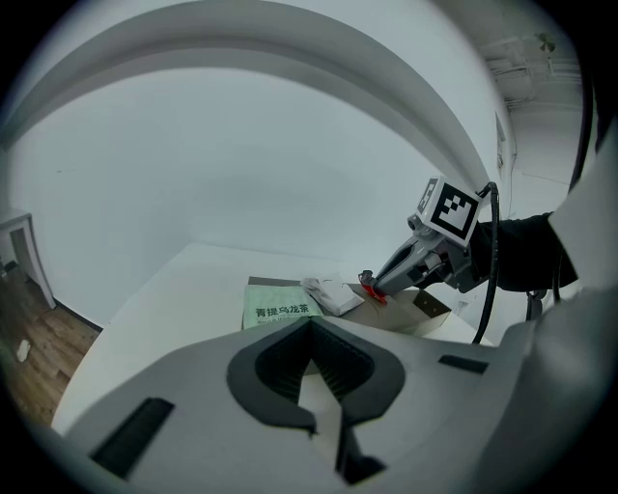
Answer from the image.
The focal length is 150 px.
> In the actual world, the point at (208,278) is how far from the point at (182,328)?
12.8 cm
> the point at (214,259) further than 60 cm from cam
No
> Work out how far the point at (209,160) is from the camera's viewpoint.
32.8 cm
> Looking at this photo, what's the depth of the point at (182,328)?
14.9 cm
